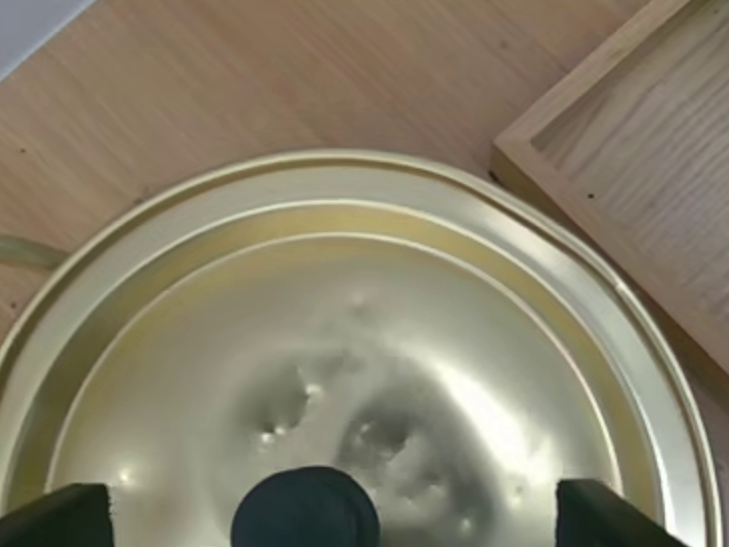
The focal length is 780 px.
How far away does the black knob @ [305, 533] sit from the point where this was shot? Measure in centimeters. 14.2 centimeters
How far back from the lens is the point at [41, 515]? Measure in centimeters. 10.0 centimeters
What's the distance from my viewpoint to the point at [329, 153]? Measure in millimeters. 184 millimeters
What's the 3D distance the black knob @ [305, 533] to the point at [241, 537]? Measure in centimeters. 1.2 centimeters
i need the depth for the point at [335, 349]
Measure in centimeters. 17.8 centimeters
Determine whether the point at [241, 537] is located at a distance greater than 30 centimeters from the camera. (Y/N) N
